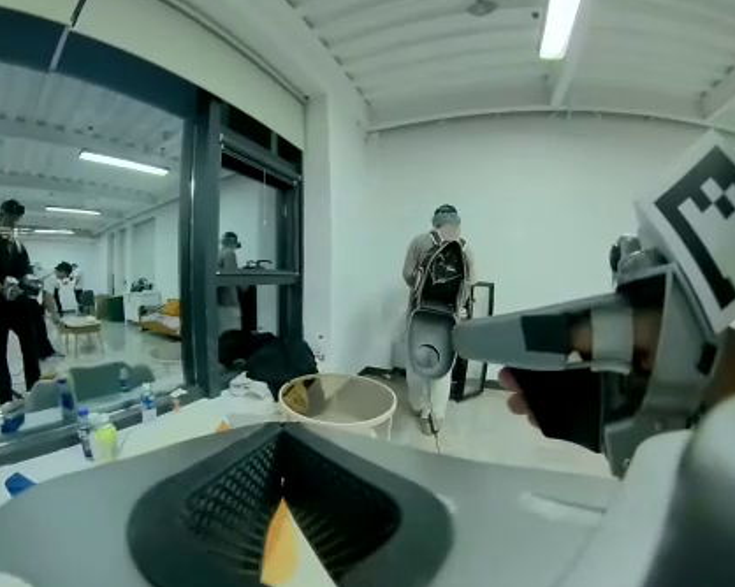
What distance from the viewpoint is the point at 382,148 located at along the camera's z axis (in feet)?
9.158

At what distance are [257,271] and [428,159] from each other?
2.151 metres

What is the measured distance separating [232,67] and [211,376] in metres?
1.817

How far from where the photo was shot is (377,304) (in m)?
2.915

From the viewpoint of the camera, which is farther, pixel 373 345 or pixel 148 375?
pixel 373 345

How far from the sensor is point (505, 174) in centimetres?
249.3

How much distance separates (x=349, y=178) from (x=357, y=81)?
38.11 inches

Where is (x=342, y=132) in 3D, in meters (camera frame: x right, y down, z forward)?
(-0.158, -1.396, 2.125)

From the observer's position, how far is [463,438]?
5.899ft

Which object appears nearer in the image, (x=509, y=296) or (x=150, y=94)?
(x=150, y=94)

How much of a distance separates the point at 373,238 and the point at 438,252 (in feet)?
4.103

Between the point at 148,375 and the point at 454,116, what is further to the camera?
the point at 454,116

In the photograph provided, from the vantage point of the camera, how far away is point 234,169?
4.859 feet

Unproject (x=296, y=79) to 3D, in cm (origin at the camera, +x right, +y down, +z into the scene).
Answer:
(-43.2, -162.2, 164.6)

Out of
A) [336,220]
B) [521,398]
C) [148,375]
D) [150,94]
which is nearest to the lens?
[521,398]

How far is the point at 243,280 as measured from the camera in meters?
1.447

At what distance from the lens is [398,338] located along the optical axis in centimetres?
286.8

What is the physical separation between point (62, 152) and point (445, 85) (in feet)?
15.116

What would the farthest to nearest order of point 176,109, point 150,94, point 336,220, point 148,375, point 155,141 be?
point 155,141
point 336,220
point 148,375
point 176,109
point 150,94

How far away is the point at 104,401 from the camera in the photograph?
847 millimetres

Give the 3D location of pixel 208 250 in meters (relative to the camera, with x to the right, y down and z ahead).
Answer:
(-0.780, -0.225, 1.150)

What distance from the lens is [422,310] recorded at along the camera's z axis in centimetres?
173.5

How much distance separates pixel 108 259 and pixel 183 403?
5.290m
